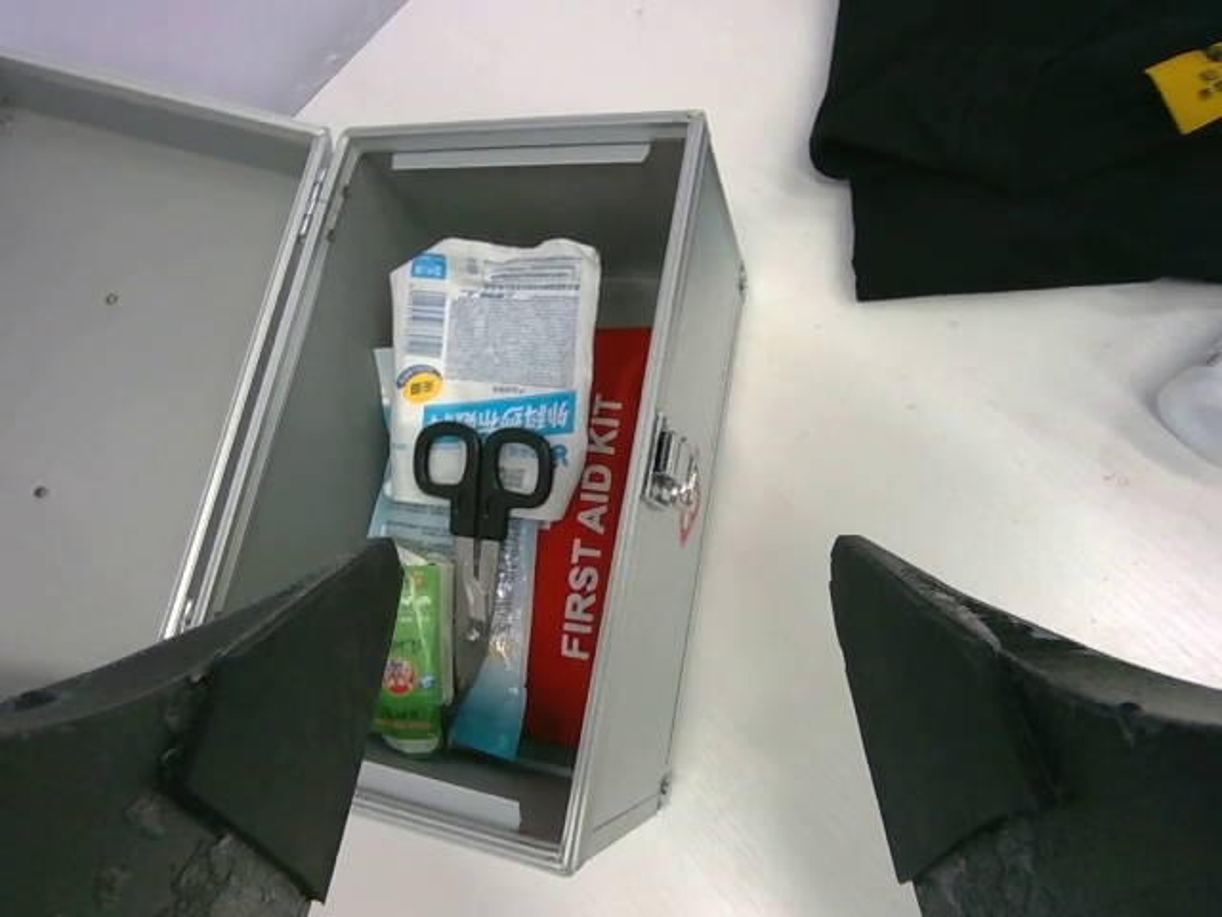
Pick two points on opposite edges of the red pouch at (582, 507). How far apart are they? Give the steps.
Actual size ≈ 18.2 cm
Edge pixels: (541, 740), (614, 329)
Size in pixels = √((614 - 541)² + (740 - 329)²) = 417 px
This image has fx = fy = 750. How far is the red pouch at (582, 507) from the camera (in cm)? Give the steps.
Distance = focal length · actual size / size in pixels = 750 · 18.2 / 417 = 32.7 cm
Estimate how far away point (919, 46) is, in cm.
35.0
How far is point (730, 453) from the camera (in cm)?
34.9
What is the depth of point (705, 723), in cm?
31.9
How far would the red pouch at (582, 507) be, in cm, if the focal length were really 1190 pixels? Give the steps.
Distance = focal length · actual size / size in pixels = 1190 · 18.2 / 417 = 51.9 cm
